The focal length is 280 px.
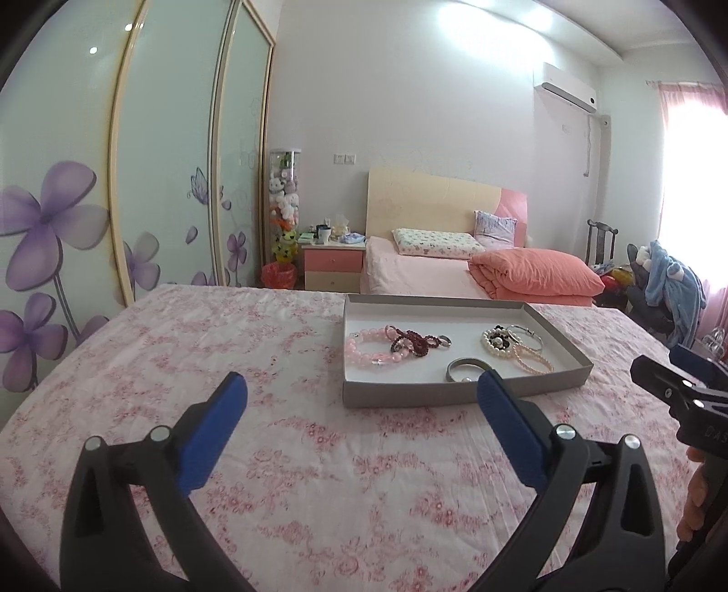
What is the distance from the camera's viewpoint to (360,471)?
19.5cm

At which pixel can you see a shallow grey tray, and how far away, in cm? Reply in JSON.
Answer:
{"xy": [437, 395], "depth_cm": 25.8}

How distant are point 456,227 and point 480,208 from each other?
287mm

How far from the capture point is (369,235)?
89.20 inches

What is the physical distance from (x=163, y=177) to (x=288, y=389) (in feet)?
3.76

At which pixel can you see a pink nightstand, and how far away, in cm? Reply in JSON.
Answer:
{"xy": [335, 264], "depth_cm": 207.0}

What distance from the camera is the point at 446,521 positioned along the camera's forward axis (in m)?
0.15

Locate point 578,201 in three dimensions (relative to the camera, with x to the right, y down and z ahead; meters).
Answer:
(2.360, -1.047, 2.250)

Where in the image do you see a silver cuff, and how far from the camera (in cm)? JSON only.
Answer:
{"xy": [464, 368], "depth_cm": 32.8}

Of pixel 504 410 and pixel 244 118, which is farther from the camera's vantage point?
pixel 244 118

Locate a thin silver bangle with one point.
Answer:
(526, 335)

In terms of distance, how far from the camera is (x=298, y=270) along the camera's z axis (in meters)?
2.17

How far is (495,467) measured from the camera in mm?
192

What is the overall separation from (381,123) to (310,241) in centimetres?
115.4

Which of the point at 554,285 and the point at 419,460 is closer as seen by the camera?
the point at 419,460

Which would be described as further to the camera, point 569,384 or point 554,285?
point 554,285

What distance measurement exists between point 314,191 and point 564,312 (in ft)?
6.88

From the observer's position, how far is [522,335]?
15.95 inches

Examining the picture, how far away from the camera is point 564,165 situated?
2.10 metres

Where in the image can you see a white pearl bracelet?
(496, 342)

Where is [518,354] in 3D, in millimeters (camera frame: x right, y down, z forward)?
(225, 83, 352)

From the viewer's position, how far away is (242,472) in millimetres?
179

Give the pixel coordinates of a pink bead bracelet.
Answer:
[371,353]
